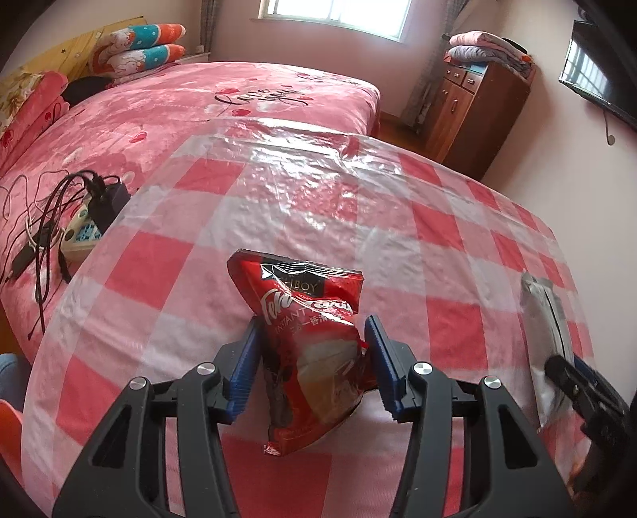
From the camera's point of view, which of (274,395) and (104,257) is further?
(104,257)

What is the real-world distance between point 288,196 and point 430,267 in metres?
0.133

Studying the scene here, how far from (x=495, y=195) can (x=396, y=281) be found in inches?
11.41

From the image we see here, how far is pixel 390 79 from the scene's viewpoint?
5.794ft

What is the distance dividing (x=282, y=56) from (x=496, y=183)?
7.226 feet

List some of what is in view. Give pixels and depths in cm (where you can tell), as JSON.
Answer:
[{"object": "plastic table cover", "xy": [303, 192], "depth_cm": 21.2}, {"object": "window", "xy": [332, 18]}]

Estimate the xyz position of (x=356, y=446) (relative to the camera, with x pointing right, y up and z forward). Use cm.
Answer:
(2.1, -9.7, 9.9)

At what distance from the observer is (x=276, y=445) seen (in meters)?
0.077

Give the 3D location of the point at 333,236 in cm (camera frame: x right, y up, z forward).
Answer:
(1.4, 1.9, 18.6)

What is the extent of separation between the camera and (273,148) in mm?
254

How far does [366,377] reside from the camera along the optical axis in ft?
0.304

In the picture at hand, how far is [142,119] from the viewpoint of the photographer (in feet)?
1.648

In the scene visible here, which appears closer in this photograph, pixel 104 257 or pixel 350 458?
pixel 350 458

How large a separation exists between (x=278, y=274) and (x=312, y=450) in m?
0.093

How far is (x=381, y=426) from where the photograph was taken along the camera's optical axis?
108 millimetres

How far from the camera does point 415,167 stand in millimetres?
284

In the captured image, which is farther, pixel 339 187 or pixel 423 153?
pixel 423 153

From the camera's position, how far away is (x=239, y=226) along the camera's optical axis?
0.177 meters
